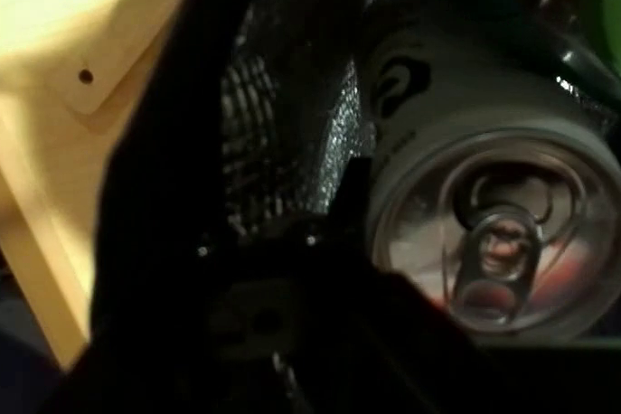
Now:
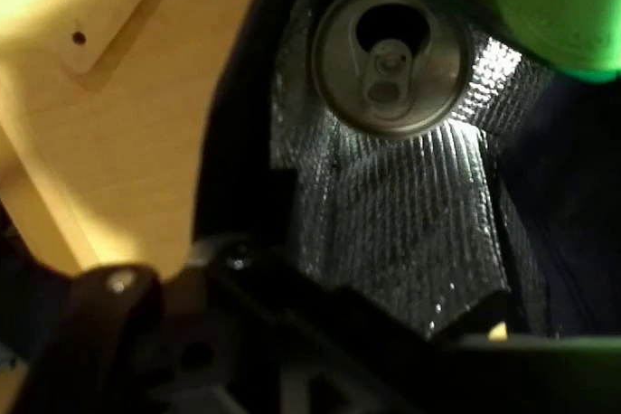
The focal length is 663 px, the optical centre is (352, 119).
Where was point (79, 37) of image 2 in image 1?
[86, 75]
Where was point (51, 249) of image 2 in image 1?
[46, 295]
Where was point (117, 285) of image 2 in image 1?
on the gripper
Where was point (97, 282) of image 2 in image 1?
on the gripper
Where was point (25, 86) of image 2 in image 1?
[27, 125]
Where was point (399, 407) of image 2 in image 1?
on the gripper
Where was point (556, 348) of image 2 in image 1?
on the gripper
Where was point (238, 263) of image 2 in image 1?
on the gripper
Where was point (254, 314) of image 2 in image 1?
on the gripper
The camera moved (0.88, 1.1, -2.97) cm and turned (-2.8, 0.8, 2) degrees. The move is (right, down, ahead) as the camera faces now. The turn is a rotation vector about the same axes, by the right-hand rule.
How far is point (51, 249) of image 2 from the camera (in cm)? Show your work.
Same point in image 1: (46, 295)
Lens distortion: small
Corrected for the turn = (46, 295) rotated by (2.8, -0.8, -2) degrees = (44, 272)
Disparity in y = 272 - 249 = 23 px
Pixels from centre = 272 - 119 = 153 px
Depth = (focal length · move down - pixels from centre · move ahead) / disparity = (663 · 1.1 - 153 · (-2.97)) / 23 = (729.3 - (-454.41)) / 23 = 1183.71 / 23 = 51.5 cm
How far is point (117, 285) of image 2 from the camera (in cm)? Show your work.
Same point in image 1: it moves with the camera, so can't triangulate
Estimated depth ≈ 10.5 cm
